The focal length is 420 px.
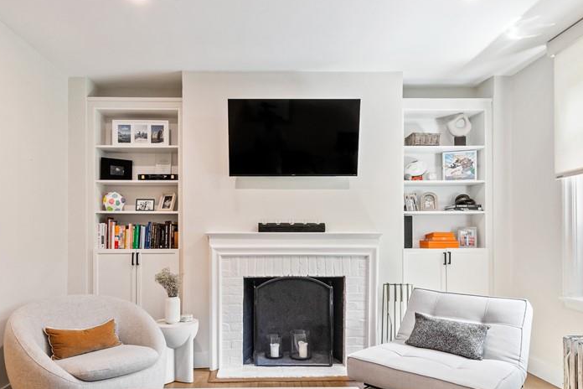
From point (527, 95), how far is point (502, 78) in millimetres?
386

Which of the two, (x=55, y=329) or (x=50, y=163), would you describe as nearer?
(x=55, y=329)

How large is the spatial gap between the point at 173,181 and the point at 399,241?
6.99ft

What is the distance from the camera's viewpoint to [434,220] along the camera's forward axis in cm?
421

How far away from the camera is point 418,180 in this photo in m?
4.02

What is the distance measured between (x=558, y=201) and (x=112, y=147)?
3.77 m

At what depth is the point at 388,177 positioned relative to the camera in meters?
3.85

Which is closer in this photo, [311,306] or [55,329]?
[55,329]

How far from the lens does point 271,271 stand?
3.59 meters

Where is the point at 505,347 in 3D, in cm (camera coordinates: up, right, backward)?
(-98, 136, -267)

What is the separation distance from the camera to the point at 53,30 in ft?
9.67

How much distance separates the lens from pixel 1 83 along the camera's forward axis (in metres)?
2.81

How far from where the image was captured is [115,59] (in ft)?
11.4

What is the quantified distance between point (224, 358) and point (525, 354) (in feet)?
7.39

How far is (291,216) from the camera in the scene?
376cm

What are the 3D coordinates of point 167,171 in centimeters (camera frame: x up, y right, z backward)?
(21, -119, -394)

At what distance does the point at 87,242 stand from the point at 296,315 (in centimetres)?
203

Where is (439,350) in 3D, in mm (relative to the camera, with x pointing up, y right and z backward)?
(-1043, 974, -2743)

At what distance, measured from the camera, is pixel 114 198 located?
3.83 metres

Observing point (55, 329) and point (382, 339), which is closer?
point (55, 329)

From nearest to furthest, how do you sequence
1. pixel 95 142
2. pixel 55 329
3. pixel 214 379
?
pixel 55 329 → pixel 214 379 → pixel 95 142

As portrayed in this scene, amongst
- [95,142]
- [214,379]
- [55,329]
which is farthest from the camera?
[95,142]

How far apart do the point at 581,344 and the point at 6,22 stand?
14.2ft
